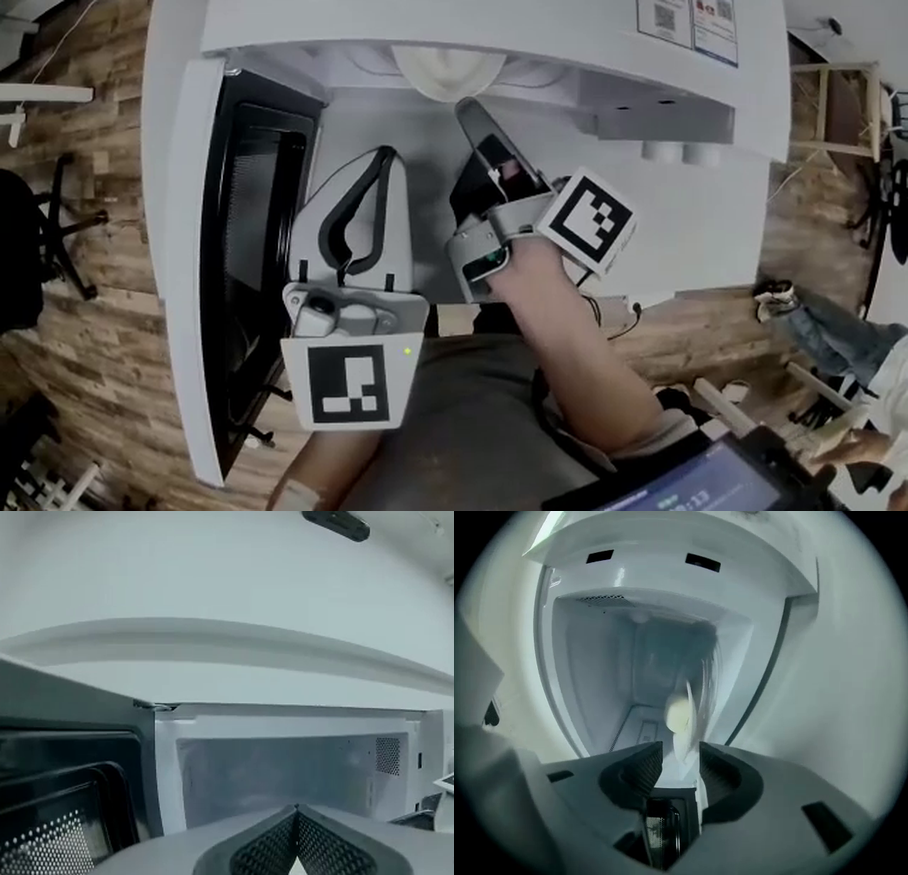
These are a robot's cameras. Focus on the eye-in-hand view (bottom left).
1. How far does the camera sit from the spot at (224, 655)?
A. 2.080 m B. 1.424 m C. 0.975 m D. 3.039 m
C. 0.975 m
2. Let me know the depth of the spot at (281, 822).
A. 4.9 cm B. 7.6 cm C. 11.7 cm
B. 7.6 cm
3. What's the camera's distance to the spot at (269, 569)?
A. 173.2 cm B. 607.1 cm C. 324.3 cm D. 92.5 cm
D. 92.5 cm
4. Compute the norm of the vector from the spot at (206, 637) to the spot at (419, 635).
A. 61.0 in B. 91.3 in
A. 61.0 in
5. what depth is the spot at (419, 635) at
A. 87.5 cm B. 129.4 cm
A. 87.5 cm
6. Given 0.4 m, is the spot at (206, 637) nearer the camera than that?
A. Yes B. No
B. No
